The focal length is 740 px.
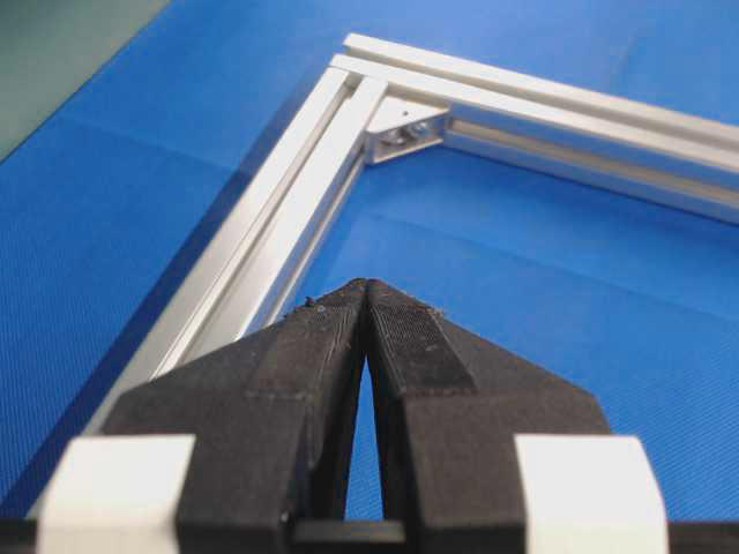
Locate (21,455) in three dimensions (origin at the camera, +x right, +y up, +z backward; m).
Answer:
(-0.109, -0.060, -0.238)

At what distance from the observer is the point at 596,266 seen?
299 millimetres

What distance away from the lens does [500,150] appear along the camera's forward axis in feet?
1.091

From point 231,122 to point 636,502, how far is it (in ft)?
1.020

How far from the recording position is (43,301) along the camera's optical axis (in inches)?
10.96

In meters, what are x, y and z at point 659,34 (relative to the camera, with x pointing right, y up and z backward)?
(0.171, 0.134, -0.412)

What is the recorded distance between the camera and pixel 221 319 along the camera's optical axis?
0.803 ft

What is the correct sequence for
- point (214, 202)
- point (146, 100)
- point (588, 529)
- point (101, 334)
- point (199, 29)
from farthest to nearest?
point (199, 29)
point (146, 100)
point (214, 202)
point (101, 334)
point (588, 529)

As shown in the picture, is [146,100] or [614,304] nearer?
[614,304]

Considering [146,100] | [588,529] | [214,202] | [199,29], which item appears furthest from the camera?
[199,29]

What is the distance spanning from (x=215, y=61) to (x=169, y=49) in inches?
1.09

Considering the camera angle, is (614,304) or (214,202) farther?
(214,202)

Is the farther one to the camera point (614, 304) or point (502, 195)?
point (502, 195)

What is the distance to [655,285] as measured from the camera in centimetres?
29.4

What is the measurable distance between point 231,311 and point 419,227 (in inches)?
3.89

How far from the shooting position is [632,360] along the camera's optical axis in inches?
10.63

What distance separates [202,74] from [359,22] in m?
0.095

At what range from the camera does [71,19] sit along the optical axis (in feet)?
1.317

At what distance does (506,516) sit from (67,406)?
0.220m

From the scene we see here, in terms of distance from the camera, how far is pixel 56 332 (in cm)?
26.9

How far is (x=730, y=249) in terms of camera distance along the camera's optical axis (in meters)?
0.308

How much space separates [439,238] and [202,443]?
24.2 centimetres

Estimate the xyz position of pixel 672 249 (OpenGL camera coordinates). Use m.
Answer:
(0.132, 0.009, -0.307)
